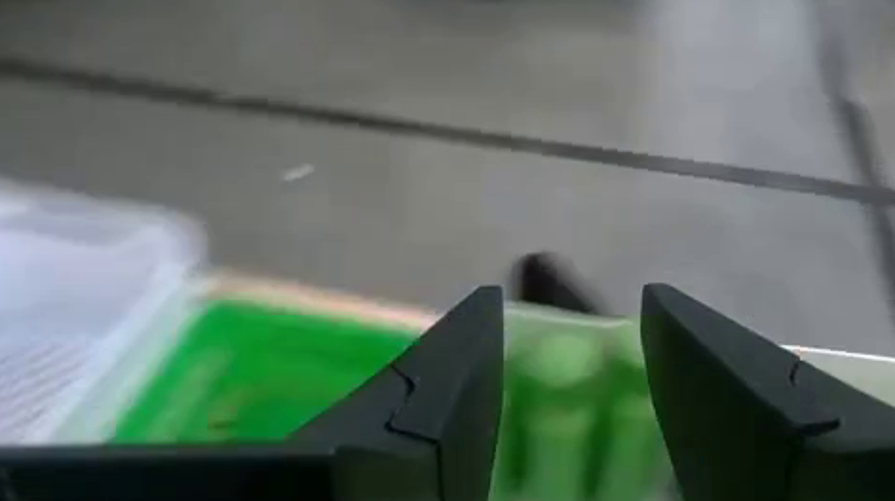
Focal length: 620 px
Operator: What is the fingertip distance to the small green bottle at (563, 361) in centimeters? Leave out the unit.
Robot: 9.3
